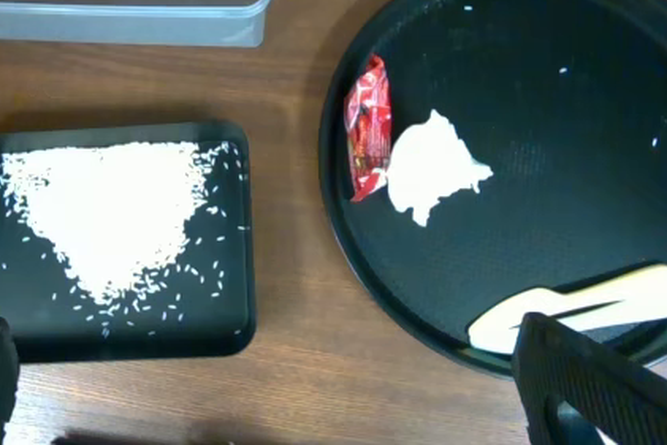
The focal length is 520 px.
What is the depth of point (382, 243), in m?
0.436
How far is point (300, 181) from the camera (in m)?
0.450
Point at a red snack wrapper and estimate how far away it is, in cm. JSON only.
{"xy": [368, 102], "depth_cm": 42.1}
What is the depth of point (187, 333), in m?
0.429
